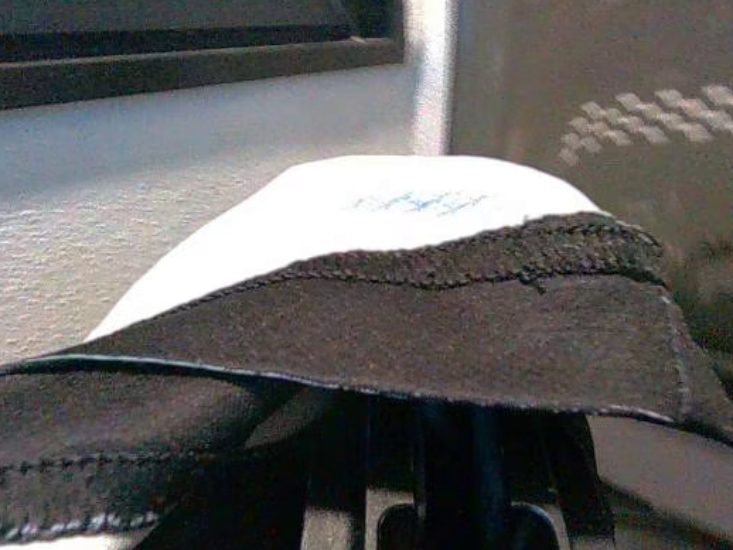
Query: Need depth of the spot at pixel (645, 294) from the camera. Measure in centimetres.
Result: 6.8 cm
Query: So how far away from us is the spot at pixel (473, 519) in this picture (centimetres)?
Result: 7.1 cm
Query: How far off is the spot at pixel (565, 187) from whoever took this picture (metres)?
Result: 0.090 m
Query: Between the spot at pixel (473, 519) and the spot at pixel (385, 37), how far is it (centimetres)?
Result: 47.1 cm
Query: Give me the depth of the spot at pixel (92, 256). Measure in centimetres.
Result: 34.4 cm
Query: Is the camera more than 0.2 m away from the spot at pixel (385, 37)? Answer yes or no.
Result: yes
